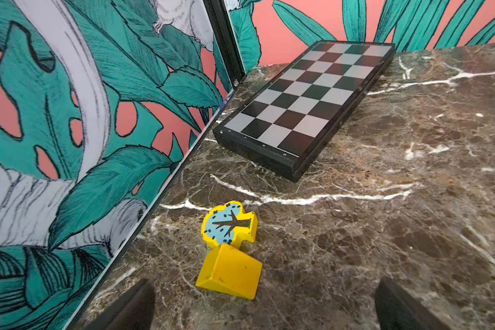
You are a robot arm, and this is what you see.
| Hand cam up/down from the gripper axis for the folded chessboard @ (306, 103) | up |
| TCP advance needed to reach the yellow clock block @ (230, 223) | 11.1 centimetres |
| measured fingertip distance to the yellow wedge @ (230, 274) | 9.9 centimetres |
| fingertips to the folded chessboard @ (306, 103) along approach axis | 24.4 centimetres |
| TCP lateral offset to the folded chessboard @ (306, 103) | 5.7 centimetres to the right |
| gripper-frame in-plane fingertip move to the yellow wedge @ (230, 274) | 2.7 centimetres to the left, 7.1 centimetres down |
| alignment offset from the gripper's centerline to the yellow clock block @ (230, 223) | 3.3 centimetres to the left, 6.3 centimetres down |
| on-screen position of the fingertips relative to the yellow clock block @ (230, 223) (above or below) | below |
